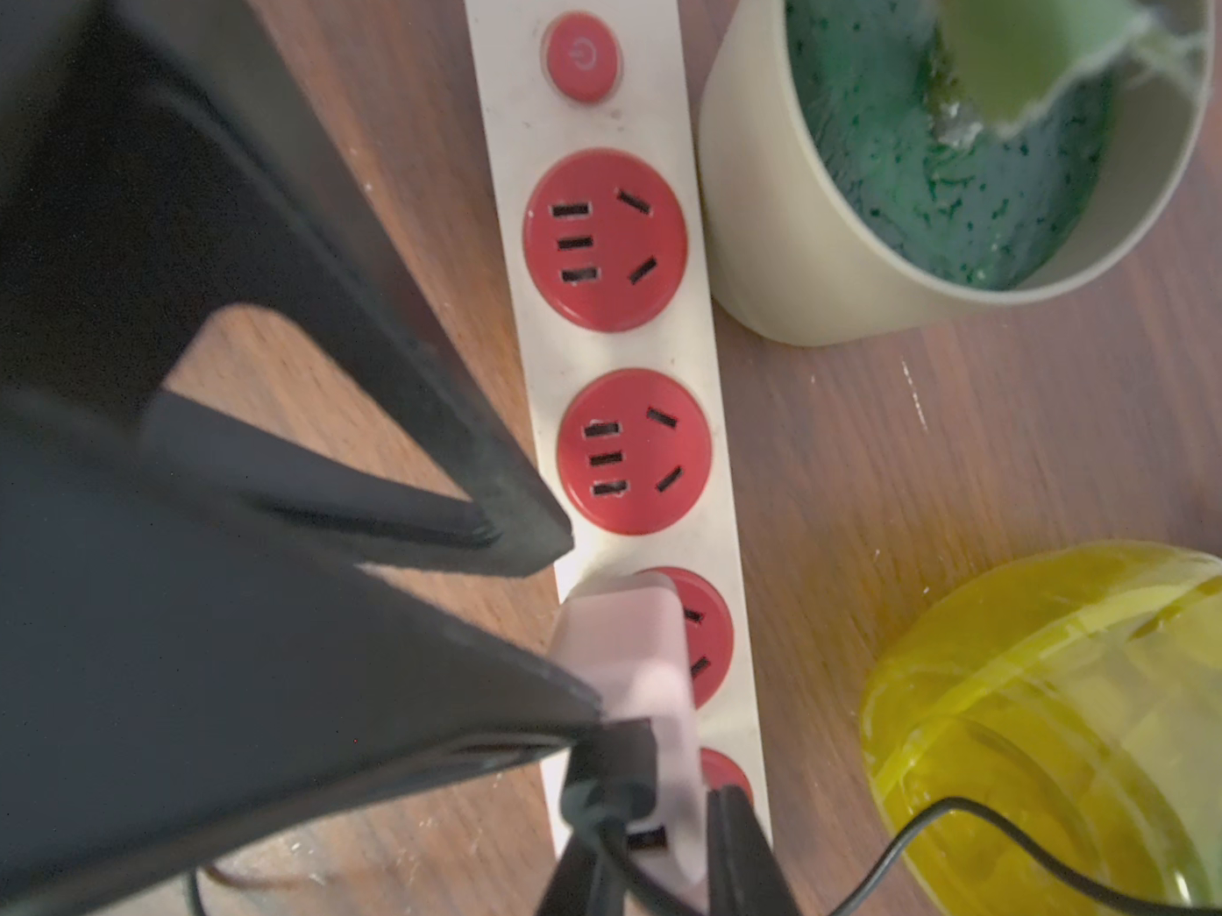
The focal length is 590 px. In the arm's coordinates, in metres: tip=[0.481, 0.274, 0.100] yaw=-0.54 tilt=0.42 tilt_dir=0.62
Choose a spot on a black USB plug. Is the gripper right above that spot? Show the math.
Black USB plug: pixel (616, 766)
Going straight down, the gripper lands at: (640, 824)
Gap right in the picture ≈ -0.006 m
Gap up in the picture ≈ 0.015 m
Picture right, in the arm's axes = (cos(yaw), sin(yaw)) = (cos(-0.54), sin(-0.54)) = (0.858, -0.514)
Picture up, in the arm's axes = (-sin(yaw), cos(yaw)) = (0.514, 0.858)
Move = gap right × picture right + gap up × picture up = -0.006 × (0.858, -0.514) + 0.015 × (0.514, 0.858) = (0.003, 0.016) m
New position = tip + move = (0.481, 0.274) + (0.003, 0.016) = (0.484, 0.290) m
Length of the move = √(0.003² + 0.016²) = 0.016 m
Lined up (within 0.02 m)? 0.016 < 0.02, so yes
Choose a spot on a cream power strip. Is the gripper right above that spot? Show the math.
Cream power strip: pixel (506, 122)
Going straight down, the gripper lands at: (640, 824)
Gap right in the picture ≈ -0.023 m
Gap up in the picture ≈ 0.122 m
Picture right, in the arm's axes = (cos(yaw), sin(yaw)) = (cos(-0.54), sin(-0.54)) = (0.858, -0.514)
Picture up, in the arm's axes = (-sin(yaw), cos(yaw)) = (0.514, 0.858)
Move = gap right × picture right + gap up × picture up = -0.023 × (0.858, -0.514) + 0.122 × (0.514, 0.858) = (0.043, 0.116) m
New position = tip + move = (0.481, 0.274) + (0.043, 0.116) = (0.524, 0.390) m
Length of the move = √(0.043² + 0.116²) = 0.124 m
Lined up (within 0.02 m)? 0.124 ≥ 0.02, so no
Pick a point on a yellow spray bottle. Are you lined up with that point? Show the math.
Yellow spray bottle: pixel (1097, 780)
Going straight down, the gripper lands at: (640, 824)
Gap right in the picture ≈ 0.090 m
Gap up in the picture ≈ -0.002 m
Picture right, in the arm's axes = (cos(yaw), sin(yaw)) = (cos(-0.54), sin(-0.54)) = (0.858, -0.514)
Picture up, in the arm's axes = (-sin(yaw), cos(yaw)) = (0.514, 0.858)
Move = gap right × picture right + gap up × picture up = 0.090 × (0.858, -0.514) + (-0.002) × (0.514, 0.858) = (0.076, -0.048) m
New position = tip + move = (0.481, 0.274) + (0.076, -0.048) = (0.557, 0.226) m
Length of the move = √(0.076² + (-0.048)²) = 0.090 m
Lined up (within 0.02 m)? 0.090 ≥ 0.02, so no
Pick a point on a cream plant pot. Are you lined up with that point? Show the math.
Cream plant pot: pixel (777, 269)
Going straight down, the gripper lands at: (640, 824)
Gap right in the picture ≈ 0.037 m
Gap up in the picture ≈ 0.093 m
Picture right, in the arm's axes = (cos(yaw), sin(yaw)) = (cos(-0.54), sin(-0.54)) = (0.858, -0.514)
Picture up, in the arm's axes = (-sin(yaw), cos(yaw)) = (0.514, 0.858)
Move = gap right × picture right + gap up × picture up = 0.037 × (0.858, -0.514) + 0.093 × (0.514, 0.858) = (0.080, 0.061) m
New position = tip + move = (0.481, 0.274) + (0.080, 0.061) = (0.561, 0.335) m
Length of the move = √(0.080² + 0.061²) = 0.101 m
Lined up (within 0.02 m)? 0.101 ≥ 0.02, so no
